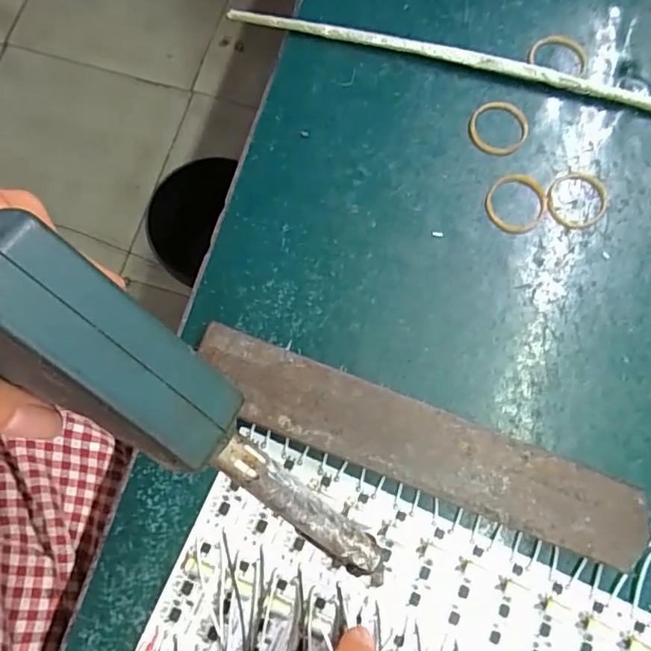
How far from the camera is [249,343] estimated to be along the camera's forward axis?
24.5cm

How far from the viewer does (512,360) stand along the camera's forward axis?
25.9 cm

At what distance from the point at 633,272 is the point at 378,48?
0.170 metres

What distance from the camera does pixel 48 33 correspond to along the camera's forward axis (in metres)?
1.117

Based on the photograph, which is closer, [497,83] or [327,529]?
[327,529]

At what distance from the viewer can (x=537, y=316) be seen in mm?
263

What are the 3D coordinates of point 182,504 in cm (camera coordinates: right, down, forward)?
(-6.3, 7.9, 24.7)

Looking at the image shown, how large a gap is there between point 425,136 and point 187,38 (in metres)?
0.986

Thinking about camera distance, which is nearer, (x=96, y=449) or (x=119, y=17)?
(x=96, y=449)

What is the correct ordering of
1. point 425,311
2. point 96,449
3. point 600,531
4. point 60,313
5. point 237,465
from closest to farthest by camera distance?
point 60,313, point 237,465, point 600,531, point 425,311, point 96,449

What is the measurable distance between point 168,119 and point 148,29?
189mm

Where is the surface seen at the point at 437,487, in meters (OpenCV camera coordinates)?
(0.046, 0.067, 0.231)

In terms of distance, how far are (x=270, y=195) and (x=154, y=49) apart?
1003 millimetres

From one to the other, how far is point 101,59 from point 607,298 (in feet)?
3.741

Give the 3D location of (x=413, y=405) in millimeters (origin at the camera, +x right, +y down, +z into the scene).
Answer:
(38, 34, 240)

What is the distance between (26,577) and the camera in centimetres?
31.5

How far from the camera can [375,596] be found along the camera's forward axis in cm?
23.7

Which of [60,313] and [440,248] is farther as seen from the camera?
[440,248]

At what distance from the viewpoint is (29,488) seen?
326 millimetres

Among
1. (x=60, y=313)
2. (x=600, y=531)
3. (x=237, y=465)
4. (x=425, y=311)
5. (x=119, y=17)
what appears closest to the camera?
(x=60, y=313)

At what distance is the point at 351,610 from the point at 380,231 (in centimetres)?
17.0

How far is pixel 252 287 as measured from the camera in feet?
0.880

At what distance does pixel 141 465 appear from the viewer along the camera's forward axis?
250 mm
